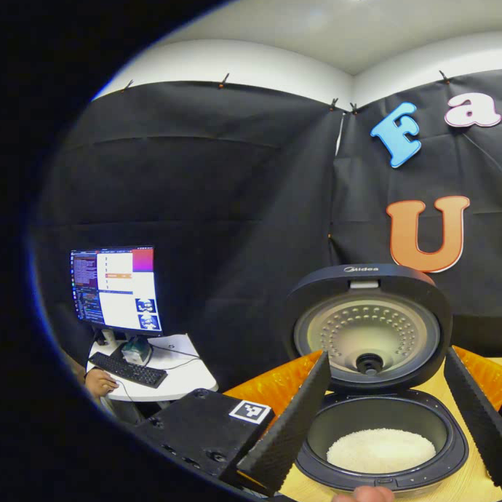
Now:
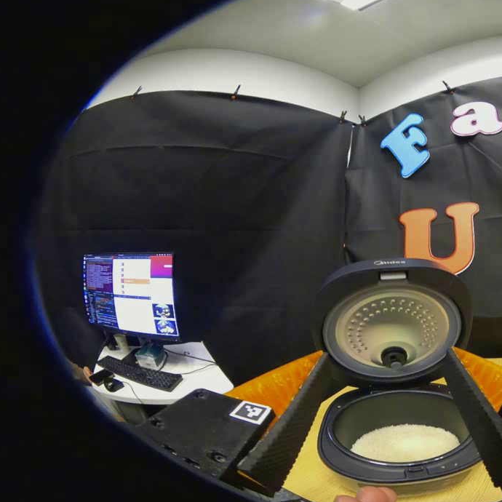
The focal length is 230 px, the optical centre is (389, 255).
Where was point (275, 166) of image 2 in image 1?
[260, 154]
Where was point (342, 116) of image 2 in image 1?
[333, 103]
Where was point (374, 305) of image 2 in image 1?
[346, 313]
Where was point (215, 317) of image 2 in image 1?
[198, 310]
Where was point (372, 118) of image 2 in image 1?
[363, 106]
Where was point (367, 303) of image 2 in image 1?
[338, 311]
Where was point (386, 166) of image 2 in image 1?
[376, 155]
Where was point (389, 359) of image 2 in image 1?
[364, 365]
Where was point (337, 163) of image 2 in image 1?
[326, 151]
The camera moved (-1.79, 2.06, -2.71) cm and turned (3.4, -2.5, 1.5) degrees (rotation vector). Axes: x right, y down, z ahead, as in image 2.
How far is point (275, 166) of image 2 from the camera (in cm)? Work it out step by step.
In image 1: (260, 154)
Lens distortion: too large to triangulate
Depth by eye ~ 78.2 cm
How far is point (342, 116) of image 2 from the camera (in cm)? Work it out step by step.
In image 1: (333, 103)
Lens distortion: too large to triangulate
Depth by eye ~ 97.6 cm
